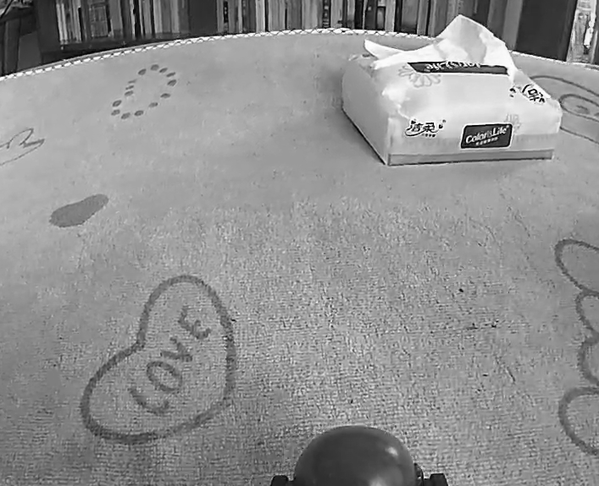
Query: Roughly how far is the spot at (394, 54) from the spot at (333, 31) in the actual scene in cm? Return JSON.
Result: {"result_cm": 13.8}
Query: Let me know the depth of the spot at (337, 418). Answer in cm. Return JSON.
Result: {"result_cm": 16.8}
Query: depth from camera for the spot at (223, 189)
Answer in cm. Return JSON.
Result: {"result_cm": 28.3}
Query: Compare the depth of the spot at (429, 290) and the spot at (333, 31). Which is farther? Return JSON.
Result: {"result": "spot at (333, 31)"}
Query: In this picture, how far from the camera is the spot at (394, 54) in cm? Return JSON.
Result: {"result_cm": 33.3}
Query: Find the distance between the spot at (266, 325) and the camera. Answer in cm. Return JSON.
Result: {"result_cm": 20.4}
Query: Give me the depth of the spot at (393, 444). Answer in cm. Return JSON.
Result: {"result_cm": 10.8}
